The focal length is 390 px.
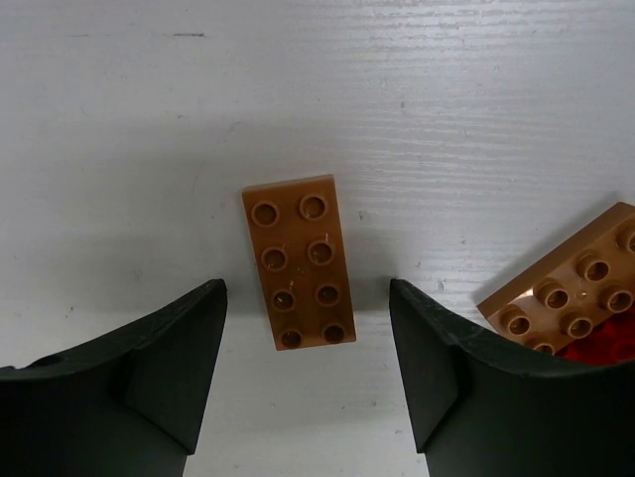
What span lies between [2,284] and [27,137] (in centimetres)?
6.2

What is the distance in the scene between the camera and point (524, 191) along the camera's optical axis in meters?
0.137

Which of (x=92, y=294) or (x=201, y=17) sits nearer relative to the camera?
(x=201, y=17)

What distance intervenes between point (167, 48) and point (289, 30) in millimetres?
40

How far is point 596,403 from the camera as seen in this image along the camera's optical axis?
4.2cm

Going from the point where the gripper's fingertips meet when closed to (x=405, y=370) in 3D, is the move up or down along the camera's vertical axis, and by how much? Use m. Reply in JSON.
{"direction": "down", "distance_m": 0.023}

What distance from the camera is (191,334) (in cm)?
11.1

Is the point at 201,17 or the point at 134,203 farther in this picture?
the point at 134,203

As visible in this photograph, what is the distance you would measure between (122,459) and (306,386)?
0.324 ft

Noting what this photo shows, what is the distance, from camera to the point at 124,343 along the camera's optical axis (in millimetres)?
85

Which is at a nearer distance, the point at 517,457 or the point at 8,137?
the point at 517,457

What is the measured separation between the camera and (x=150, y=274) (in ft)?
0.492

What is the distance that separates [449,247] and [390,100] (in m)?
0.057

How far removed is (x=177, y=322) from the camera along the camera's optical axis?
10.1 cm

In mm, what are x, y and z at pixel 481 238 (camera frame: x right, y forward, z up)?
(60, 143, 2)

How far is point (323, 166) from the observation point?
5.32 inches

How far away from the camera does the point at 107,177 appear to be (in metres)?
0.137

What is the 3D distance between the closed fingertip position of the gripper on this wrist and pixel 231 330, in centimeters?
3.7

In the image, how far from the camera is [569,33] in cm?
12.0

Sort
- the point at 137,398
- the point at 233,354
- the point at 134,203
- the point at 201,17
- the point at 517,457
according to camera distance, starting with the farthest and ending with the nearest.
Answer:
the point at 233,354, the point at 134,203, the point at 201,17, the point at 137,398, the point at 517,457

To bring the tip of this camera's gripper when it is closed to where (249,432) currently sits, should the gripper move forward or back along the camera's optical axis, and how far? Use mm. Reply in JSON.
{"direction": "forward", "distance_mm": 27}

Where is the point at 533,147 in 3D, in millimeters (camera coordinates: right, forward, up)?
(73, 132, 33)

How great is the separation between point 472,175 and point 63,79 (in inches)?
5.57

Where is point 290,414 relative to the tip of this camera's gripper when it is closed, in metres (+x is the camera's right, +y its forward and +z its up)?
(-0.008, 0.023, -0.060)

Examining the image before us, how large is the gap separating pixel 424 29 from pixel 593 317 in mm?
118

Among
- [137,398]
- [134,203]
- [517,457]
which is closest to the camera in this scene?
[517,457]

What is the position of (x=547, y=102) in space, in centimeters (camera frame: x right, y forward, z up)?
(7.5, 12.7, 4.6)
